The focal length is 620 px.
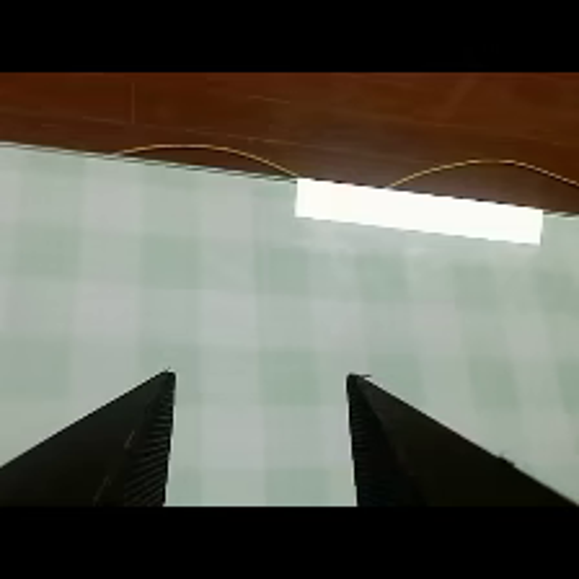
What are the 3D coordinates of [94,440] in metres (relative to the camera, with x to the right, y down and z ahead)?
(-0.024, 0.019, 0.085)

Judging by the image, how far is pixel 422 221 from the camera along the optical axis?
1.553 feet

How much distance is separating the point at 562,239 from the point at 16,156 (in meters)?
0.42

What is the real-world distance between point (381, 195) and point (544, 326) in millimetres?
159

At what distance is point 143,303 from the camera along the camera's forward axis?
388mm

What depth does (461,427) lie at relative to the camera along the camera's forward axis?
422mm

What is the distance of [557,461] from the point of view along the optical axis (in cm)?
43.4

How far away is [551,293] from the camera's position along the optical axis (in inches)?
19.12

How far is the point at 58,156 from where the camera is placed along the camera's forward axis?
0.41m

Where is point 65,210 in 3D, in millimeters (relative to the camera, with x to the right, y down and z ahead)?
(-130, -57, 395)

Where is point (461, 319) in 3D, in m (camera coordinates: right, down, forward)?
(0.140, 0.014, 0.453)

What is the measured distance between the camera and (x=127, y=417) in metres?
0.09

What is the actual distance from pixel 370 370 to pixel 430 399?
4.6cm

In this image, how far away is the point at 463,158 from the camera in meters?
0.50

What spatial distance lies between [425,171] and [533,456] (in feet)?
0.74

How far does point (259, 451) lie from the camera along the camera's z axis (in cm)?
37.6

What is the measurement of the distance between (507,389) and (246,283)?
0.20 metres

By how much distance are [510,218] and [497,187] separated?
0.094 feet
